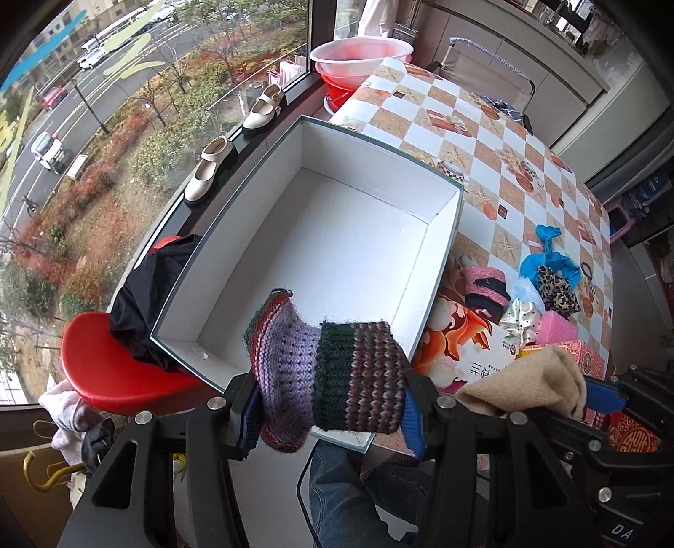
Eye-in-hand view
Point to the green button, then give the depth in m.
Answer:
I don't see a green button.
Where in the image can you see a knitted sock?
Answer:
(324, 371)
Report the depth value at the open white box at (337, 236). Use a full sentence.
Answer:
The camera depth at the open white box at (337, 236) is 0.319m.
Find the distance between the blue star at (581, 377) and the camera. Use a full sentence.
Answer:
This photo doesn't show any blue star.
